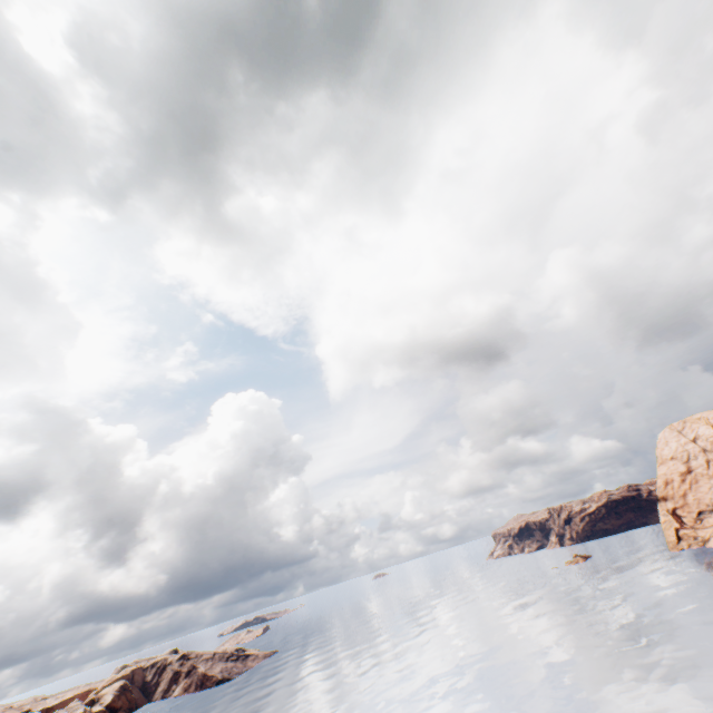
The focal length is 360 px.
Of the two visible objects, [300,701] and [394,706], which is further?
[300,701]

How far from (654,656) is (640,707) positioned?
464 inches

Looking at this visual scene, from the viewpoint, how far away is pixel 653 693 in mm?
35562

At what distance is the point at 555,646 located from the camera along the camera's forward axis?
177 ft

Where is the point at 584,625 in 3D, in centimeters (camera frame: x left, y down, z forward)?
(-3741, 4417, 5853)

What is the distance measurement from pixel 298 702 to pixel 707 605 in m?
69.0

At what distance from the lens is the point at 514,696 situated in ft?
143

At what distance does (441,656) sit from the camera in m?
65.4

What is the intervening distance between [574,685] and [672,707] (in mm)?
11405

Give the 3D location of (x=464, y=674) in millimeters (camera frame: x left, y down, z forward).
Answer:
(-16454, 48680, 54562)

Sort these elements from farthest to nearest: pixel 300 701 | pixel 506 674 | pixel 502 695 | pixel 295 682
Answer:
pixel 295 682 > pixel 300 701 > pixel 506 674 > pixel 502 695

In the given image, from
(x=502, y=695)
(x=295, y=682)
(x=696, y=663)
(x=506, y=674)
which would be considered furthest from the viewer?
(x=295, y=682)

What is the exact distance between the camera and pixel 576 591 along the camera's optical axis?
262ft

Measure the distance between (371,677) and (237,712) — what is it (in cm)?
2929

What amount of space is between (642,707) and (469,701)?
805 inches

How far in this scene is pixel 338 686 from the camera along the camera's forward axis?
67.2 m

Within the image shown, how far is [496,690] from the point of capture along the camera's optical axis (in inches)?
1829

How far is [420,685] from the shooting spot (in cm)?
5559

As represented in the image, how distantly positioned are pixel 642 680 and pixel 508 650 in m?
24.9

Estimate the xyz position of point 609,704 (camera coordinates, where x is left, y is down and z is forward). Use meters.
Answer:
(-25.59, 35.16, 36.00)

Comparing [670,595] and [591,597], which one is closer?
[670,595]

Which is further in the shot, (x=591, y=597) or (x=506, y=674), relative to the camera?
(x=591, y=597)

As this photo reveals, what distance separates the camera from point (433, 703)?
48.2m
